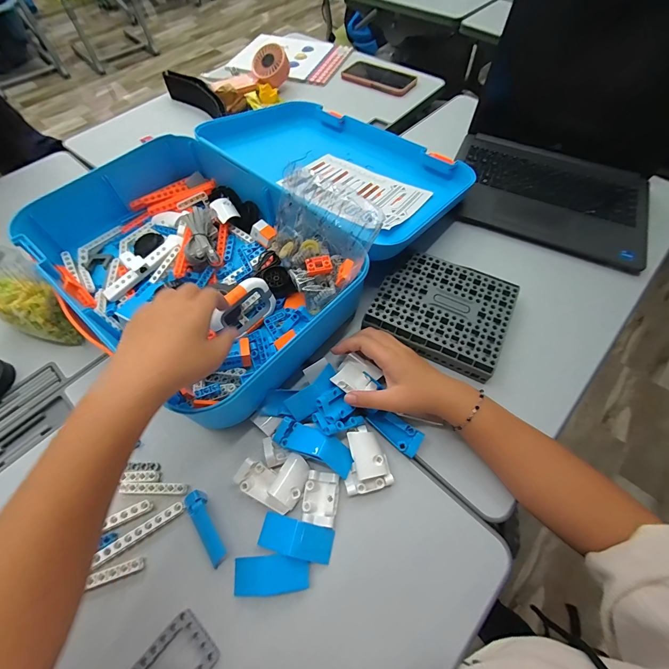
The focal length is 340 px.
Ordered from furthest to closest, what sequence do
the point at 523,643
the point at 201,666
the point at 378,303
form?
the point at 378,303
the point at 201,666
the point at 523,643

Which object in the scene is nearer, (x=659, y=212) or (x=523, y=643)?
(x=523, y=643)

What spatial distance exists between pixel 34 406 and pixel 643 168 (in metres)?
1.469

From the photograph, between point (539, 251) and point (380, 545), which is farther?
point (539, 251)

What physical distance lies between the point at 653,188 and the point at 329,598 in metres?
0.778

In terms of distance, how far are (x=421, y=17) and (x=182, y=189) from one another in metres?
0.939

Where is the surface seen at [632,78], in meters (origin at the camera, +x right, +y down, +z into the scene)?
(0.558, -0.479, 0.634)

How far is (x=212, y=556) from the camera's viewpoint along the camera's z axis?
0.320 metres

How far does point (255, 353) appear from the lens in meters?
0.419

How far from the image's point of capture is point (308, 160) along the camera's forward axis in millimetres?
589

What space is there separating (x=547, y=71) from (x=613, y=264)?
396mm

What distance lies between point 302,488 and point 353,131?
60.4 cm

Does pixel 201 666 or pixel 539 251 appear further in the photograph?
pixel 539 251

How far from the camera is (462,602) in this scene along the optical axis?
31.6cm

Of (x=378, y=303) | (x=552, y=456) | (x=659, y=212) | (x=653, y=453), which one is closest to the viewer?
(x=552, y=456)

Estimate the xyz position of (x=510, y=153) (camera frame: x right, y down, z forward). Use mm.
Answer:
(318, -327, 612)

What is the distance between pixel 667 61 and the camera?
0.639 m

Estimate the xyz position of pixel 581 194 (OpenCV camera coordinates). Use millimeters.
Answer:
(407, -231, 559)

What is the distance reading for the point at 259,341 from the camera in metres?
0.421

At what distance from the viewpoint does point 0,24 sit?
1.708 meters

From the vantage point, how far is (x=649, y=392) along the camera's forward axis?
40.99 inches

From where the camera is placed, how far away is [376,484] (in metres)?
0.353

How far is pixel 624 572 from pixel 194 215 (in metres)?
0.608
